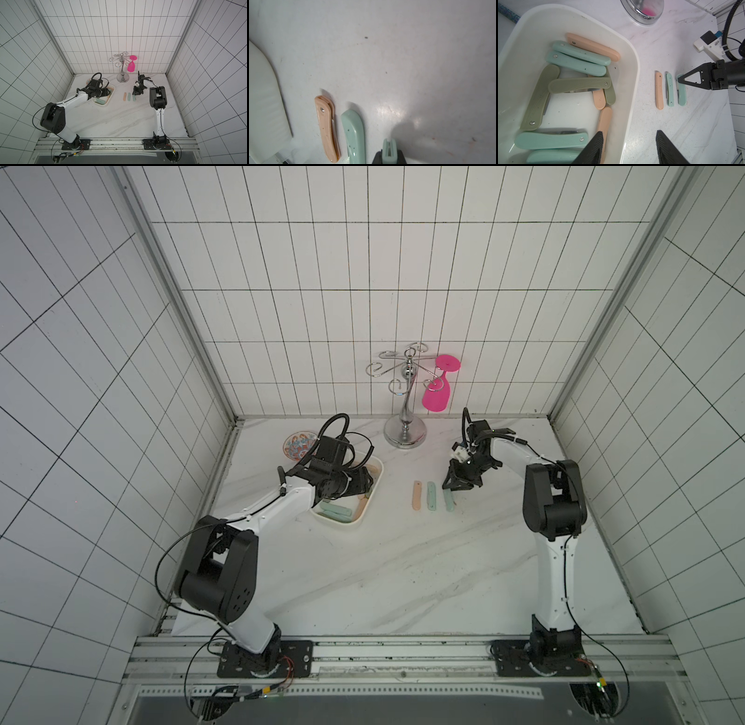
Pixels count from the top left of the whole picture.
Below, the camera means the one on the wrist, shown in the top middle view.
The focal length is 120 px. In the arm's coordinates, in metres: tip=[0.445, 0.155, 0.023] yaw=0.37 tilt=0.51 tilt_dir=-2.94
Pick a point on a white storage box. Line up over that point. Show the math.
White storage box: pixel (255, 96)
Going straight down, the gripper lands at: (393, 150)
Error right in the picture ≈ -0.203 m
Error up in the picture ≈ 0.016 m
Picture right, in the arm's axes = (cos(yaw), sin(yaw)) = (cos(0.37), sin(0.37)) = (0.932, 0.362)
Picture up, in the arm's axes = (-sin(yaw), cos(yaw)) = (-0.362, 0.932)
Move = error right * picture right + error up * picture up = -0.203 * (0.932, 0.362) + 0.016 * (-0.362, 0.932) = (-0.195, -0.059) m
New position = tip + move = (0.445, 0.155) + (-0.195, -0.059) = (0.250, 0.096) m
Length of the move = sqrt((-0.195)^2 + (-0.059)^2) = 0.204 m
Lined up before moving (within 0.02 m)? 0.204 >= 0.02, so no
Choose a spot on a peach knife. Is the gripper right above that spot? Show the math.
Peach knife: pixel (327, 129)
Going straight down, the gripper lands at: (393, 150)
Error right in the picture ≈ -0.083 m
Error up in the picture ≈ -0.006 m (measured in the arm's xy plane; from this camera angle, the point appears above the landing spot)
Picture right, in the arm's axes = (cos(yaw), sin(yaw)) = (cos(0.37), sin(0.37)) = (0.932, 0.362)
Picture up, in the arm's axes = (-sin(yaw), cos(yaw)) = (-0.362, 0.932)
Move = error right * picture right + error up * picture up = -0.083 * (0.932, 0.362) + (-0.006) * (-0.362, 0.932) = (-0.075, -0.036) m
New position = tip + move = (0.445, 0.155) + (-0.075, -0.036) = (0.370, 0.119) m
Length of the move = sqrt((-0.075)^2 + (-0.036)^2) = 0.083 m
Lined up (within 0.02 m)? 0.083 >= 0.02, so no
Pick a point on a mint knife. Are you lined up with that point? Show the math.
Mint knife: pixel (355, 146)
Going straight down, the gripper lands at: (393, 150)
Error right in the picture ≈ -0.038 m
Error up in the picture ≈ -0.007 m (measured in the arm's xy plane; from this camera angle, the point appears above the landing spot)
Picture right, in the arm's axes = (cos(yaw), sin(yaw)) = (cos(0.37), sin(0.37)) = (0.932, 0.362)
Picture up, in the arm's axes = (-sin(yaw), cos(yaw)) = (-0.362, 0.932)
Move = error right * picture right + error up * picture up = -0.038 * (0.932, 0.362) + (-0.007) * (-0.362, 0.932) = (-0.033, -0.020) m
New position = tip + move = (0.445, 0.155) + (-0.033, -0.020) = (0.412, 0.135) m
Length of the move = sqrt((-0.033)^2 + (-0.020)^2) = 0.039 m
Lined up (within 0.02 m)? 0.039 >= 0.02, so no
